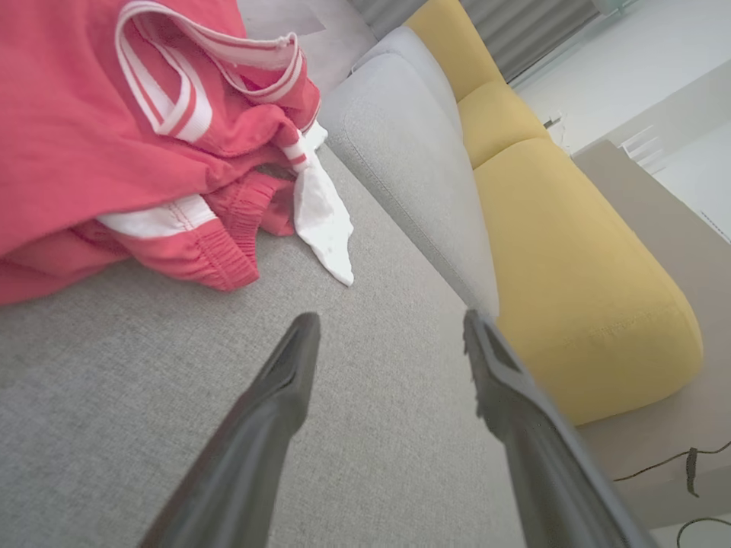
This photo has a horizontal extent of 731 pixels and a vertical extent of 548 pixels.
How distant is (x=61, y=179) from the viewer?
0.123m

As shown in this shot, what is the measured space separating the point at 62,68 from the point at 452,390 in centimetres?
34.5

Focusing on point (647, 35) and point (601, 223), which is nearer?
point (601, 223)

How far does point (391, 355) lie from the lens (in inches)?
11.85

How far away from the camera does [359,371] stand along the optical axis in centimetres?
26.3

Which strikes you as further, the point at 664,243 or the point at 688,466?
the point at 664,243

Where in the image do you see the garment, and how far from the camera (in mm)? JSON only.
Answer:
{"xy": [55, 145], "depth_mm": 126}

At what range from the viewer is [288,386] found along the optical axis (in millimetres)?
81

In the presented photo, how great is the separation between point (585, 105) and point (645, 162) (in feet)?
1.729

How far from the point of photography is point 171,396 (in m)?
0.167

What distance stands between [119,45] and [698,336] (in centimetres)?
100.2

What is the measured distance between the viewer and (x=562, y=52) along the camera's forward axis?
291.6 centimetres

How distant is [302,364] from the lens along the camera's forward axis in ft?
0.289

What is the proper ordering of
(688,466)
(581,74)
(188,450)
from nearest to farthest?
(188,450), (688,466), (581,74)

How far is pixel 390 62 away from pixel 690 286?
3.628 feet

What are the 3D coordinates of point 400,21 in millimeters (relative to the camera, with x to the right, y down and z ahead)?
(297, -2156, 3213)

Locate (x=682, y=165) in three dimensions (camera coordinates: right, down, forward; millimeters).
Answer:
(1466, -507, 1616)

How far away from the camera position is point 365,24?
316.0 cm
